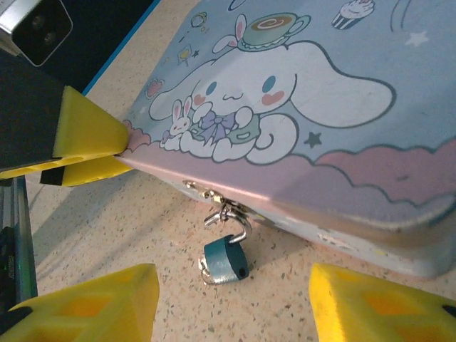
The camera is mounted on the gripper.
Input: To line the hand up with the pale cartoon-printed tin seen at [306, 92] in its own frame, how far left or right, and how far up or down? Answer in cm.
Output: Right by 2.5cm / up by 5.5cm
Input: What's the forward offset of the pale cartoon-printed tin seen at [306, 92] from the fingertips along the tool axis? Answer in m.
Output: About 0.031m
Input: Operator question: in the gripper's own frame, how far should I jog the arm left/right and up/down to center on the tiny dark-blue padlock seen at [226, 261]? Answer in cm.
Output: Left by 0.3cm / down by 3.5cm
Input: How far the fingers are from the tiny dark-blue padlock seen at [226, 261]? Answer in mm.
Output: About 56mm
